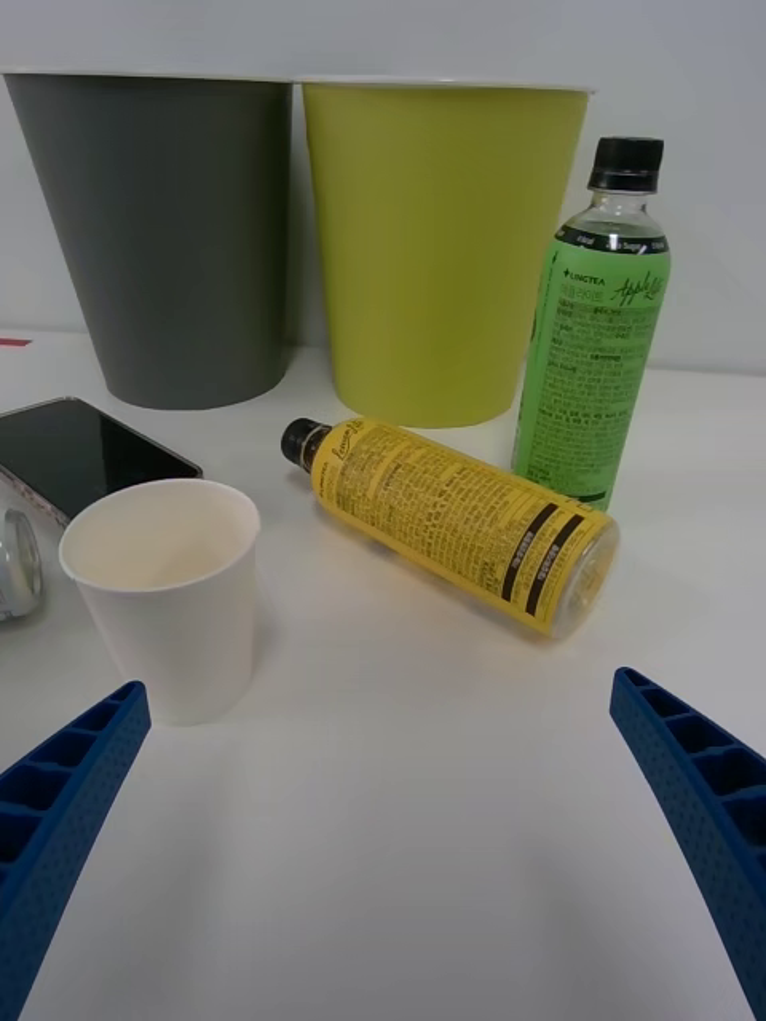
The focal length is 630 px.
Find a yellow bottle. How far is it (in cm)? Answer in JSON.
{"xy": [533, 554], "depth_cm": 27.7}
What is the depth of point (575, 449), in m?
0.347
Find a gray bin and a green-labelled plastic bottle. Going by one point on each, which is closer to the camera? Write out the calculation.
Gray bin: at (171, 232), depth ≈ 42.6 cm
Green-labelled plastic bottle: at (602, 289), depth ≈ 29.9 cm
Depths: 29.9 < 42.6
Answer: green-labelled plastic bottle
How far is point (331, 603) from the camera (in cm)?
32.3
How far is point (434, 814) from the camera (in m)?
0.229
